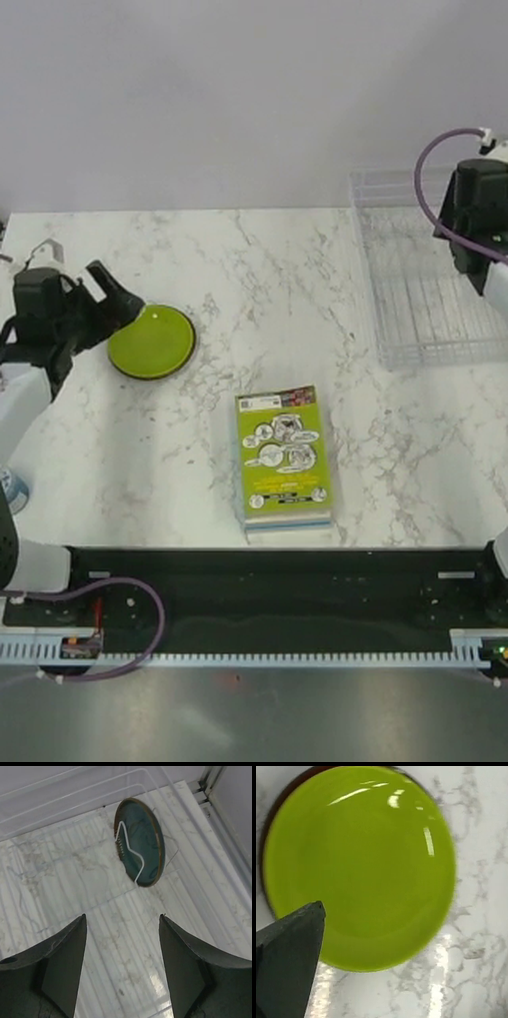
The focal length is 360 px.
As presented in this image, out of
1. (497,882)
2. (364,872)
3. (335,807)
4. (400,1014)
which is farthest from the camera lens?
(497,882)

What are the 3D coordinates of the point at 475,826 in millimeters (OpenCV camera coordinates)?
(92, -65, 341)

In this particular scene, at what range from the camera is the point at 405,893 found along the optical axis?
0.965ft

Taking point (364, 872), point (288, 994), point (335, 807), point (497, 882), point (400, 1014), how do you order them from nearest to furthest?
point (288, 994)
point (335, 807)
point (364, 872)
point (400, 1014)
point (497, 882)

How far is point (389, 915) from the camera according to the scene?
0.936ft

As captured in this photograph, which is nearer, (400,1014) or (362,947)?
(362,947)

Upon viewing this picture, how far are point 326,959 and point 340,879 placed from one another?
62 millimetres

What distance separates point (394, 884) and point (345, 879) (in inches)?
1.62

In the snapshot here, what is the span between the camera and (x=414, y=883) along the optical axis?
298 millimetres

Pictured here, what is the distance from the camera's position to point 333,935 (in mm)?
263

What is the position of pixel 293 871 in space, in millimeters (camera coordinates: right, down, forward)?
(-60, -14, 249)

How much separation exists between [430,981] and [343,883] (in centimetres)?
12.3

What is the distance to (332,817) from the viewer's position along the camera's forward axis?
0.263 meters

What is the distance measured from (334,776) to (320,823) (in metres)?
0.035

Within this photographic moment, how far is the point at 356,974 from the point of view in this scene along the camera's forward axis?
0.957ft

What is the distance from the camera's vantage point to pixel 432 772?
1.045 feet

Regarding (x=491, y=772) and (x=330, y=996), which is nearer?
(x=330, y=996)

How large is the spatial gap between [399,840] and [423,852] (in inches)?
0.89

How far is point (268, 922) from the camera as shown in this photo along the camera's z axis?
0.262 m

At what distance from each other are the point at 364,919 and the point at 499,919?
6.13 inches

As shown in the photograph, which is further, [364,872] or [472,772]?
[472,772]

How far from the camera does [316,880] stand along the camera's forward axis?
0.869ft

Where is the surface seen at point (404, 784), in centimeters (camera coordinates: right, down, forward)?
(1.8, -8.5, 27.5)
